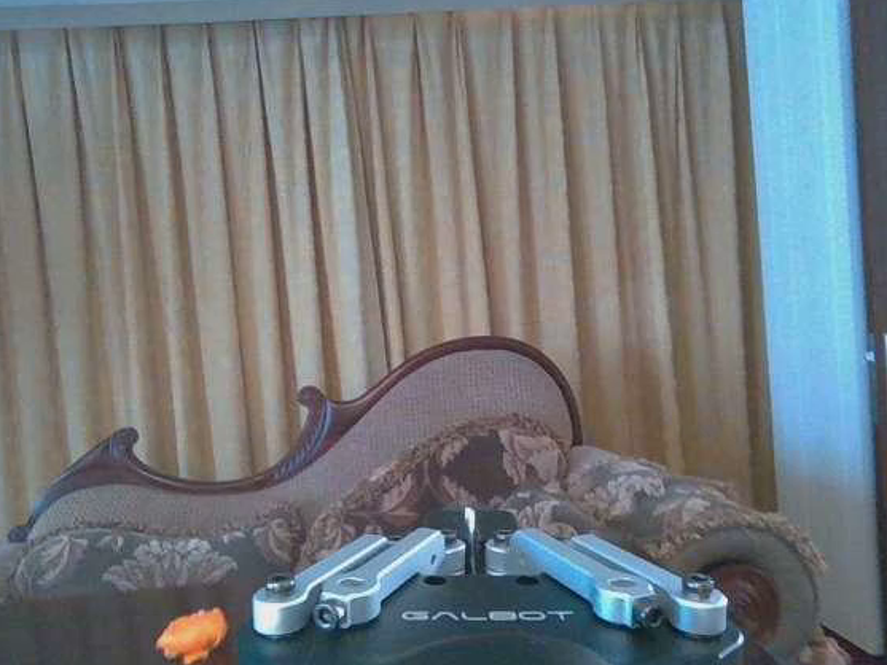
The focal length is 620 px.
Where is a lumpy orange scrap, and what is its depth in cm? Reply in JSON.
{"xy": [193, 635], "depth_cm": 52.3}
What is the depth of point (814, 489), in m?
1.917
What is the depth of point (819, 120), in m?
1.743
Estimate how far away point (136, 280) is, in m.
2.318
